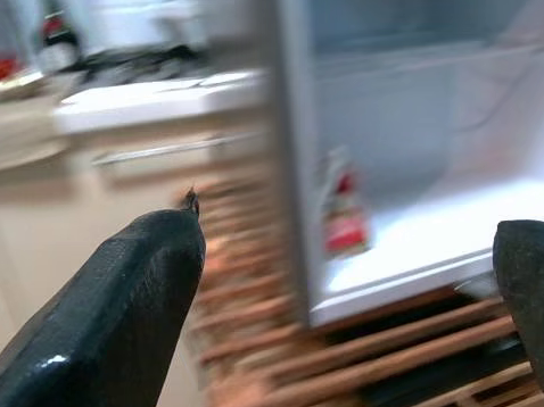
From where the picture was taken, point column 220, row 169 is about 0.845 metres away.
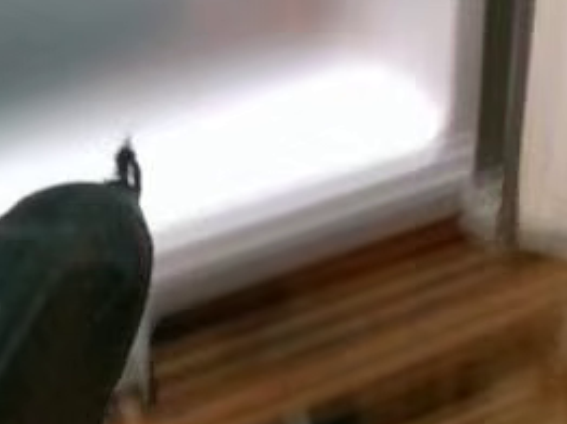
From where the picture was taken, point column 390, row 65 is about 0.475 metres away.
